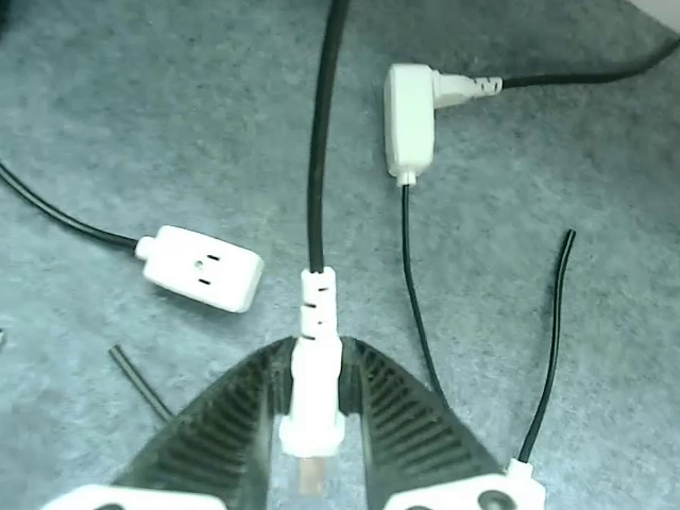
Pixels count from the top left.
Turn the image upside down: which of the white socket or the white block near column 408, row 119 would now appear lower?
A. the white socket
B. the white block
B
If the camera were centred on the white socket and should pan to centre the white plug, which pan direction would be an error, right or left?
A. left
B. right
A
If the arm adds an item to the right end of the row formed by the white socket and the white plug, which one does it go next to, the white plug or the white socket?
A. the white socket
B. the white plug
B
